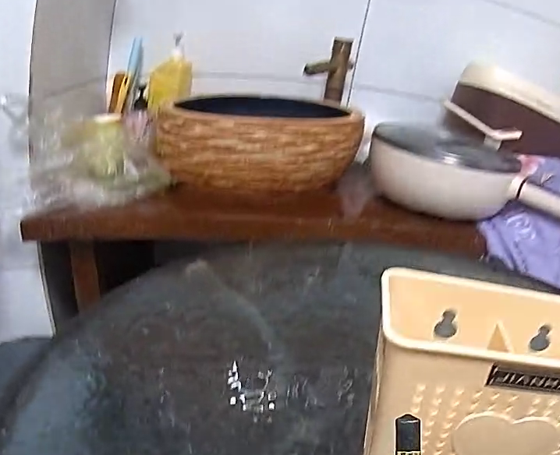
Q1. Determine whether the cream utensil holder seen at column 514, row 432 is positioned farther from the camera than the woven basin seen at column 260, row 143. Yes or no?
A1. no

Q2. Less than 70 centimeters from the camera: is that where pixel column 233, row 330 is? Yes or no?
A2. yes

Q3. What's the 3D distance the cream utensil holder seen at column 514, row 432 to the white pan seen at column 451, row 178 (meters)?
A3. Looks like 0.603 meters.

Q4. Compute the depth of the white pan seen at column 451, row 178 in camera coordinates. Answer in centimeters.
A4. About 74.9 centimeters from the camera.

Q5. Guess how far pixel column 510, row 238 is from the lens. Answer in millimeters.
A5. I'd say 780 millimeters.

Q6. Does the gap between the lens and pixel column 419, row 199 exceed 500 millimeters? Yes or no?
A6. yes

